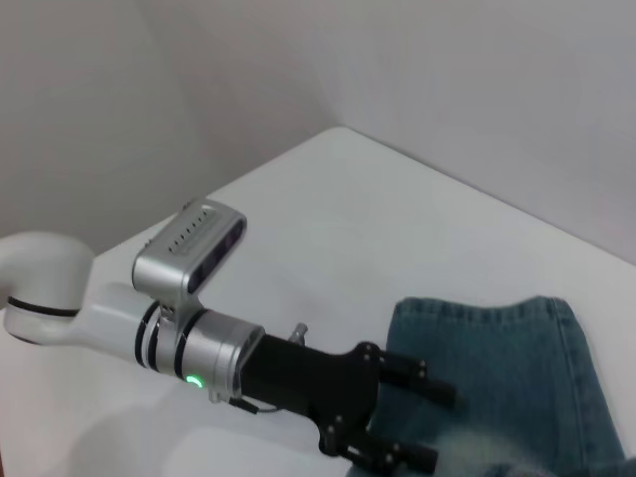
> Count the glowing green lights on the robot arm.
One
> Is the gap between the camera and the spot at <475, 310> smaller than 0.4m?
No.
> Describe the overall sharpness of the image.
Slightly soft and grainy
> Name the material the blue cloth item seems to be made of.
Denim
